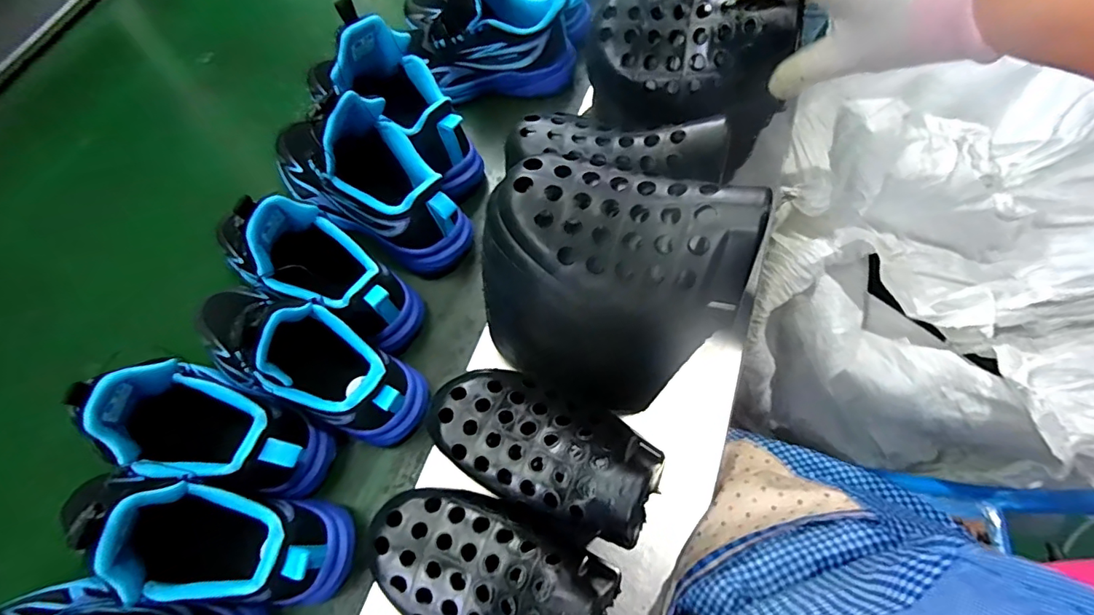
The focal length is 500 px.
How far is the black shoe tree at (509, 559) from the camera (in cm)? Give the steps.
Edge pixels: (372, 573), (618, 573)
Actual size across the view ≈ 13.5 cm
Apparent size = 618 − 372 = 246 px
Distance = focal length × actual size ÷ apparent size = 500 × 13.5 ÷ 246 = 27.4 cm
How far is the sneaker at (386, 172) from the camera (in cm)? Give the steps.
Edge pixels: (309, 121), (430, 278)
Actual size across the view ≈ 19.4 cm
Apparent size = √((430 − 309)² + (278 − 121)²) = 198 px
Distance = focal length × actual size ÷ apparent size = 500 × 19.4 ÷ 198 = 49.0 cm
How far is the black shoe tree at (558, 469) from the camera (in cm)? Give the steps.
Edge pixels: (434, 395), (645, 519)
Actual size across the view ≈ 14.5 cm
Apparent size = √((645 − 434)² + (519 − 395)²) = 245 px
Distance = focal length × actual size ÷ apparent size = 500 × 14.5 ÷ 245 = 29.6 cm
